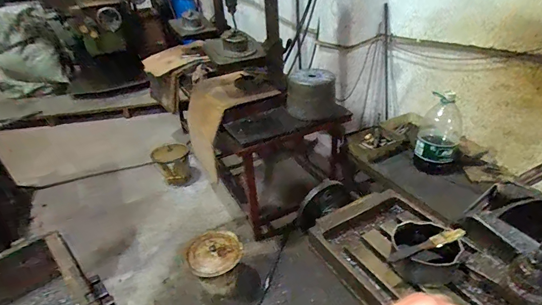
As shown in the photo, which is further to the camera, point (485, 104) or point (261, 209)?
point (261, 209)

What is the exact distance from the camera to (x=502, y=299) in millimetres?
509

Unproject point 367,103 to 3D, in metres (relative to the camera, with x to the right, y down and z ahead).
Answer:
(0.679, -0.346, 2.270)

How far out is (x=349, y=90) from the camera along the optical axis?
2.233 m

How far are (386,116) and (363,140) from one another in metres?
0.516

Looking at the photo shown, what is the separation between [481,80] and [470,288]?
141.4 centimetres

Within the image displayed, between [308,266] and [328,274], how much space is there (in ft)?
0.364

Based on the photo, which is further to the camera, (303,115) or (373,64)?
(373,64)

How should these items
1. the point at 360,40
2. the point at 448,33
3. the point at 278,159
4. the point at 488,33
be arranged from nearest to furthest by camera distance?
the point at 488,33, the point at 448,33, the point at 360,40, the point at 278,159

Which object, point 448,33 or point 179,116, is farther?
point 179,116

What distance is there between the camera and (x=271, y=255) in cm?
179.4

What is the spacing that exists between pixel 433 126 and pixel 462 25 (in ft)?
1.861

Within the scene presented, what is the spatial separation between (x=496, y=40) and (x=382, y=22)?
2.417 ft

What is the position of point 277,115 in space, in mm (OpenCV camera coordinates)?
(34, -186, 1635)

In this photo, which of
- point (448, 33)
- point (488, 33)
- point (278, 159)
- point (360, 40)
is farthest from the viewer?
point (278, 159)

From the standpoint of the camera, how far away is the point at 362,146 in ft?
5.600

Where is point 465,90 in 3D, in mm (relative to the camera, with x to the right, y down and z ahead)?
(1020, -325, 1684)

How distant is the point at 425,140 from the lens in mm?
1491

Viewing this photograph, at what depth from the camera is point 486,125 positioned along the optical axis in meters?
1.686

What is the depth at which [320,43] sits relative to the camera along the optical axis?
243.4 cm

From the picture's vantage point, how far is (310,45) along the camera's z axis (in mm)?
2717

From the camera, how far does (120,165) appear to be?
2.561m

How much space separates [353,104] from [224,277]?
1492 mm
